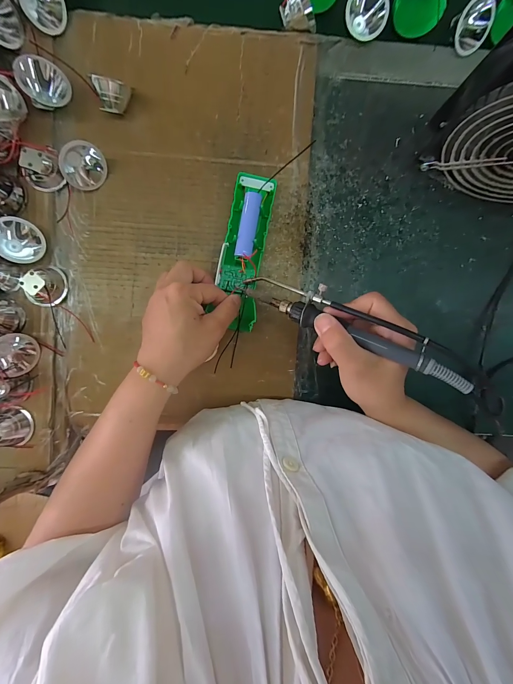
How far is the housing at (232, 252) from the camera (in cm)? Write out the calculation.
Edge pixels: (254, 174), (230, 329)
Real size across the line of sight ≈ 16.0 cm
Size in pixels = sqrt((254 - 230)^2 + (329 - 174)^2) = 157 px
Focal length ≈ 280 px
Depth = focal length * real size / size in pixels = 280 * 16.0 / 157 = 28.5 cm
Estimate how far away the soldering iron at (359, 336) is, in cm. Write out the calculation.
Edge pixels: (239, 287), (473, 384)
Real size across the line of sight ≈ 21.7 cm
Size in pixels = sqrt((473 - 239)^2 + (384 - 287)^2) = 253 px
Depth = focal length * real size / size in pixels = 280 * 21.7 / 253 = 24.0 cm
